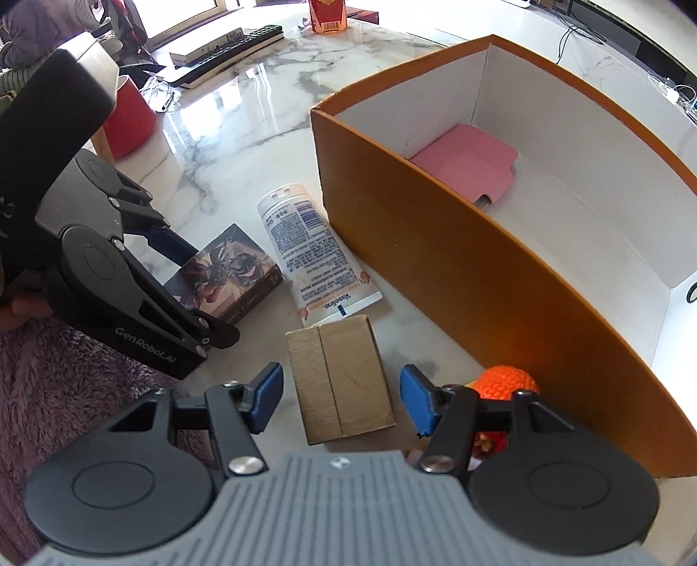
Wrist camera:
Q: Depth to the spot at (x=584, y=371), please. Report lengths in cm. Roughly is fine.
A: 11 cm.
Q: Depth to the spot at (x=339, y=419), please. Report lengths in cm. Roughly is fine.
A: 13 cm.
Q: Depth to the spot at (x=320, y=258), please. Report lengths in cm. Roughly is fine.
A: 22 cm.
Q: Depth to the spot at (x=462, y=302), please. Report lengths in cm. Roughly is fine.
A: 17 cm.
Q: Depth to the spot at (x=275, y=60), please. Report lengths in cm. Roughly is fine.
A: 39 cm.
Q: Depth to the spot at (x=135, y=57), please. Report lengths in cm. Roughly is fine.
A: 98 cm.
